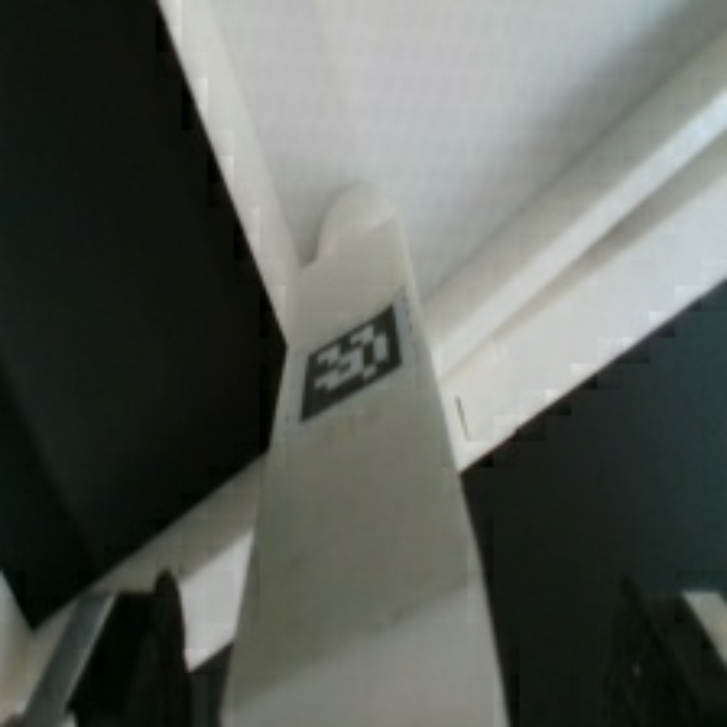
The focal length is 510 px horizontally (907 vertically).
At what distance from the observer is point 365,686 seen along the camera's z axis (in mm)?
67

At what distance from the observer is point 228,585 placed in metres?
0.186

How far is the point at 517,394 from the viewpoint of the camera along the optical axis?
0.174 meters

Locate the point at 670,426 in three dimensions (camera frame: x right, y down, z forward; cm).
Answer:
(12.5, 1.6, 21.4)

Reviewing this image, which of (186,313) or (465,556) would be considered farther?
(186,313)

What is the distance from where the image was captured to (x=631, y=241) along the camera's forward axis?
0.546ft

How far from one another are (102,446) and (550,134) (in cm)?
18.1

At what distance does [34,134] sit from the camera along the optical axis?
17.4 centimetres

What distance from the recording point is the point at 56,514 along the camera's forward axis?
207mm

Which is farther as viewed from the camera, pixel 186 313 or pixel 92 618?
pixel 186 313

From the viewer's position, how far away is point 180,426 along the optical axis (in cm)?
20.2

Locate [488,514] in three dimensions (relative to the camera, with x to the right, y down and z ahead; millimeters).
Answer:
(51, 38, 219)

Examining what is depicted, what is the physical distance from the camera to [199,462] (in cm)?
20.6

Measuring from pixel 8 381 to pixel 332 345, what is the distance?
0.482ft

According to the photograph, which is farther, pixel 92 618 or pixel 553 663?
pixel 553 663

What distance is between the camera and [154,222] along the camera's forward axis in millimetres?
183

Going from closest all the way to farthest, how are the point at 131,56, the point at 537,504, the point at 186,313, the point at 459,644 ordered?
1. the point at 459,644
2. the point at 131,56
3. the point at 186,313
4. the point at 537,504

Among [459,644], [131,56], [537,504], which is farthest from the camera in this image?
[537,504]

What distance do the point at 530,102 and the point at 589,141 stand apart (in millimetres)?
23

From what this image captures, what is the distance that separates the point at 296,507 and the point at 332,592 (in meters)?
0.017

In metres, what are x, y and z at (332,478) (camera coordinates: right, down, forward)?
(-0.006, 0.012, 0.089)

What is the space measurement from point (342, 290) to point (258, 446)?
0.307 feet

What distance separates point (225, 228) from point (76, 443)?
78 millimetres
